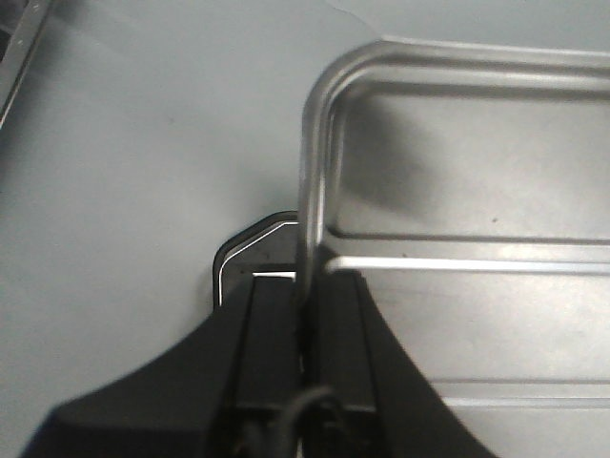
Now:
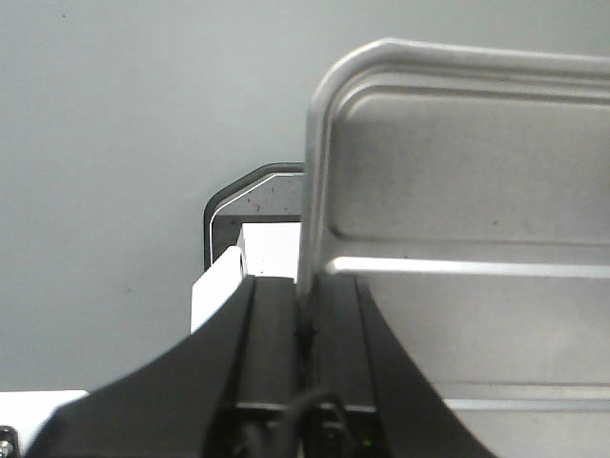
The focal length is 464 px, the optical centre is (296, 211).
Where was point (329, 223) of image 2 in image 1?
moved
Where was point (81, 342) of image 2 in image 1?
hidden
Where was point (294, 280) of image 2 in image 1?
on the gripper
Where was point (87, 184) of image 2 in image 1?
[92, 240]
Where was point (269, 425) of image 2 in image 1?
on the gripper
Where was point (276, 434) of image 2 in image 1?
on the gripper
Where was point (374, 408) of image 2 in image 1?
on the gripper
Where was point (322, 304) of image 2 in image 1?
on the gripper
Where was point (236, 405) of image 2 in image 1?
on the gripper
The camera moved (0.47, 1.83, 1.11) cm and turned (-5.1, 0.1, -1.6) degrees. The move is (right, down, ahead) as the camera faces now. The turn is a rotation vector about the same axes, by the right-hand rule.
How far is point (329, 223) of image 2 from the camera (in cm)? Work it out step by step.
Match in image 1: it moved, so can't triangulate
Estimated depth: about 12.9 cm
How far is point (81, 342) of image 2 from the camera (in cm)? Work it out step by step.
Match in image 1: hidden, so can't triangulate
Estimated depth: about 103.0 cm
